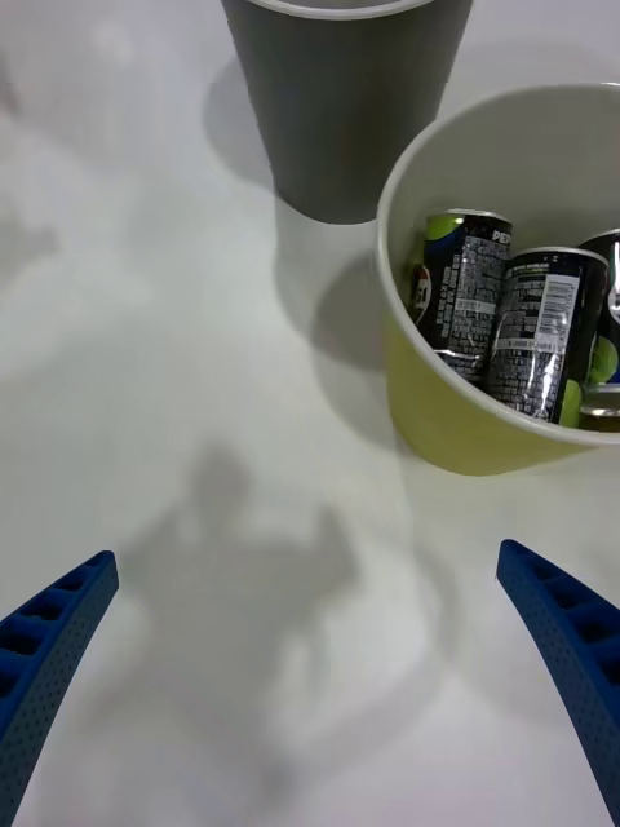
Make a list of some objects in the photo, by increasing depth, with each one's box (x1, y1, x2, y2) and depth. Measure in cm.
1. black soda can: [484, 247, 608, 426]; 26.5 cm
2. black soda can: [408, 209, 512, 382]; 29.4 cm
3. yellow bucket: [376, 84, 620, 476]; 31.6 cm
4. gray bucket: [222, 0, 473, 224]; 35.5 cm

